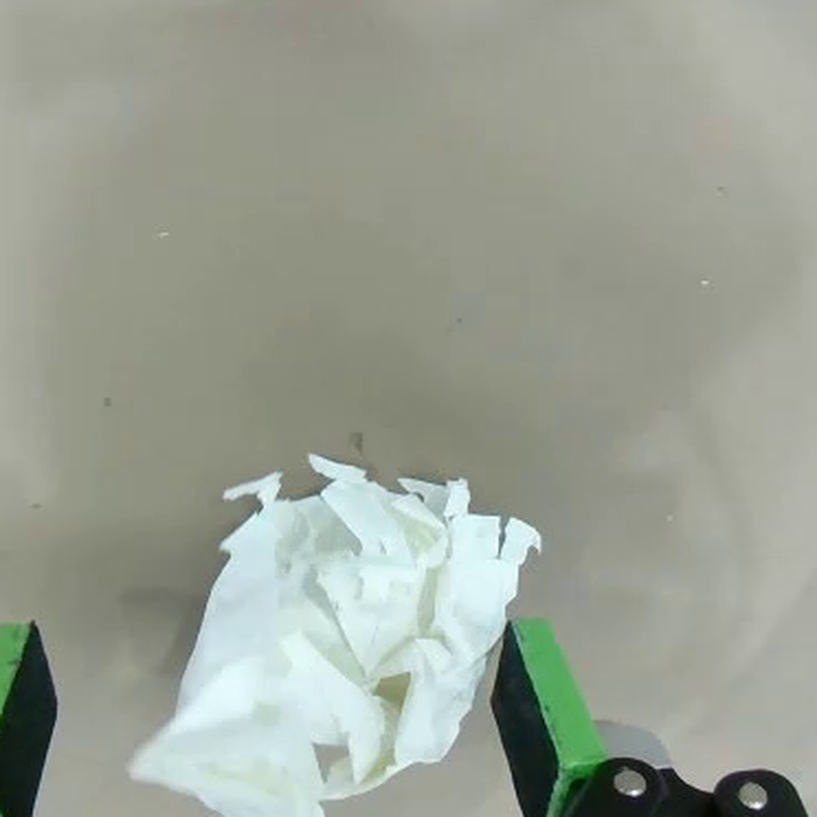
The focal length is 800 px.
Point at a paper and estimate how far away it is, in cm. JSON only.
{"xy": [361, 596], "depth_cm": 12.5}
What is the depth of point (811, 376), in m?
0.130
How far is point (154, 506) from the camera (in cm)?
14.0
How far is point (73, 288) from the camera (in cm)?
11.9
